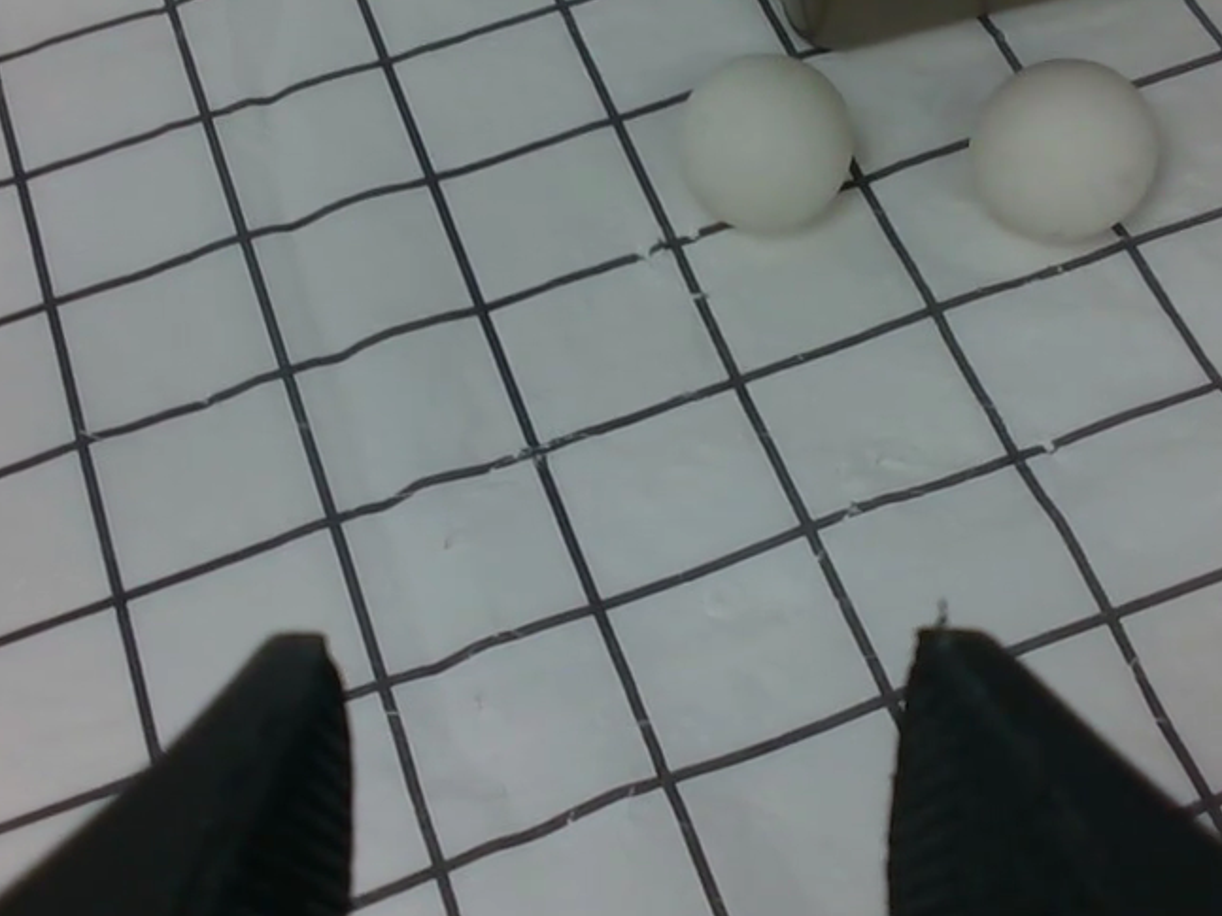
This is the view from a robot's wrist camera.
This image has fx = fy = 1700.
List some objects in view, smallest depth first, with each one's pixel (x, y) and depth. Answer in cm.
1. white ball: [1064, 152], 37.5 cm
2. white ball: [767, 142], 38.2 cm

